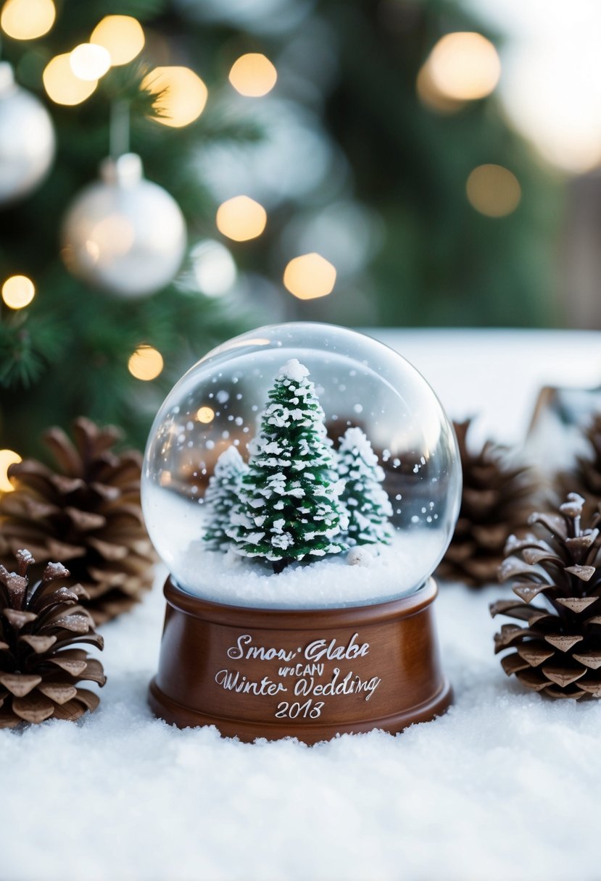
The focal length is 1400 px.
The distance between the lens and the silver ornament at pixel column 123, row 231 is 0.610 m.
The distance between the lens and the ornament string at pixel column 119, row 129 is 0.632 m.
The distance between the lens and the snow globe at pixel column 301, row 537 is 0.452 m.
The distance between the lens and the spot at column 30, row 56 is 0.647 m.
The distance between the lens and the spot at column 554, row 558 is 0.462 m.
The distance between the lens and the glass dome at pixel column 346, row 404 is 0.485 m.
